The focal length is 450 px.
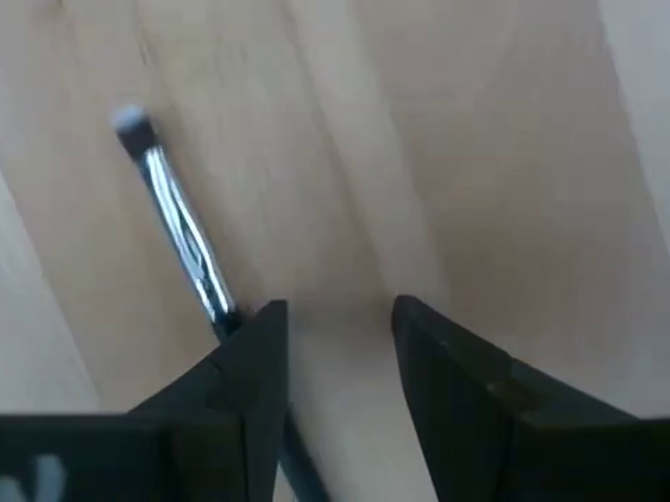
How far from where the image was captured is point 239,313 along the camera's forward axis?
0.098 metres

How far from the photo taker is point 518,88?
97 millimetres

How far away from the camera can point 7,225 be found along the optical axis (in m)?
0.094

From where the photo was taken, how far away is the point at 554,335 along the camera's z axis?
10.4 centimetres

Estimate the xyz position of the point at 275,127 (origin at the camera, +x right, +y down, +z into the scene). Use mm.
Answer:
(-13, -26, 95)

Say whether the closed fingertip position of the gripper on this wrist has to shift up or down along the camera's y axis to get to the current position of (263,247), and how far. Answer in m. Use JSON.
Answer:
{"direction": "up", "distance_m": 0.020}

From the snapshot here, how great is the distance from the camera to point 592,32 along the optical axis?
9.6 cm

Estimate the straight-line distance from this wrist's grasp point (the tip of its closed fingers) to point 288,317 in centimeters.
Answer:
1.6

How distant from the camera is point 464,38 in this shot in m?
0.095

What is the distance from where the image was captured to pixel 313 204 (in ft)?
0.320

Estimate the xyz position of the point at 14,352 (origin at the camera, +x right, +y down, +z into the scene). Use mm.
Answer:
(-73, 23, 96)

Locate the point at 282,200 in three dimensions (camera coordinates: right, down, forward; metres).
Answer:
(-0.011, -0.011, 0.097)

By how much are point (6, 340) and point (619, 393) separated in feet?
0.453

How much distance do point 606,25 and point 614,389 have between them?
77 mm

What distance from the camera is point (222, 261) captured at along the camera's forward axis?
3.82 inches

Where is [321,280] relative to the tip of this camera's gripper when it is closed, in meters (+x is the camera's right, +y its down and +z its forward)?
(-0.004, -0.013, -0.010)

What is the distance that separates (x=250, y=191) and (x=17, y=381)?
69 mm

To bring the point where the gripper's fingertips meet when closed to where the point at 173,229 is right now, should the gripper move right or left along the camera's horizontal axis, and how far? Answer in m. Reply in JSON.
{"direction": "left", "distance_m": 0.036}

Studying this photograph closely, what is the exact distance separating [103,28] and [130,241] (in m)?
0.045

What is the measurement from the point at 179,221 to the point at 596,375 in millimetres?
98

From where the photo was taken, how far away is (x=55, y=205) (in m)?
0.094

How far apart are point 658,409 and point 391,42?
0.099 meters
